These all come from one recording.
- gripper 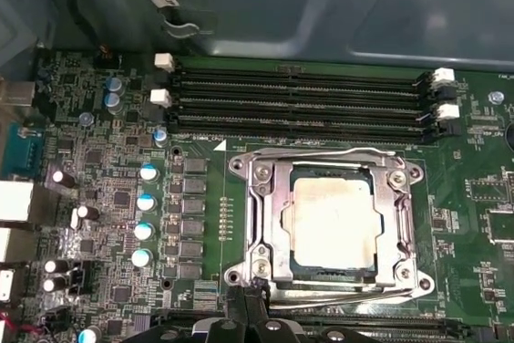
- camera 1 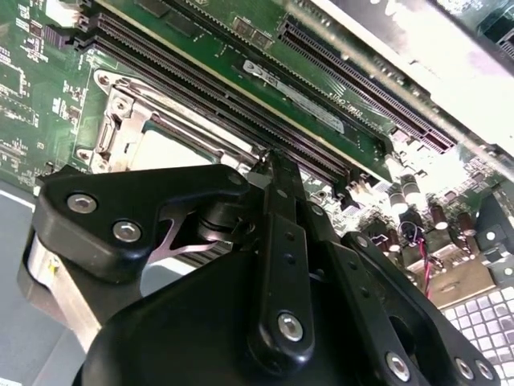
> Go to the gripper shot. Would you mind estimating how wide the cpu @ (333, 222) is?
approximately 4.9 cm
